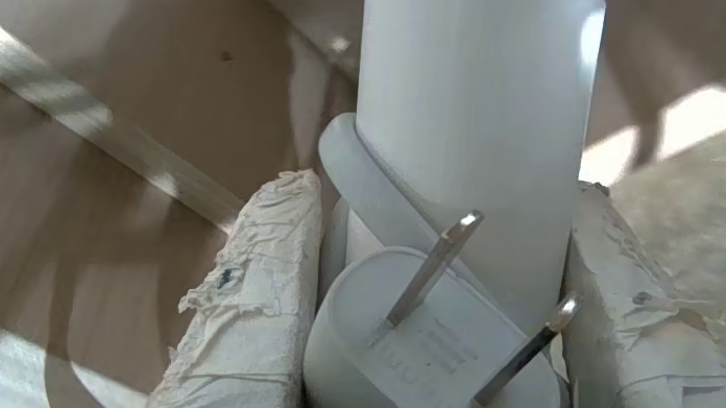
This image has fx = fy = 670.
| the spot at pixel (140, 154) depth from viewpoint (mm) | 217 |
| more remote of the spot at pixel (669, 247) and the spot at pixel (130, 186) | spot at pixel (669, 247) |
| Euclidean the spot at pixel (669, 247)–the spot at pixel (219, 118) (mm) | 198 |
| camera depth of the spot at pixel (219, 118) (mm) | 242 |
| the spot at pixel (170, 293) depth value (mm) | 210 |
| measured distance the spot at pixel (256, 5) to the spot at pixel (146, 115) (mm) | 97 |
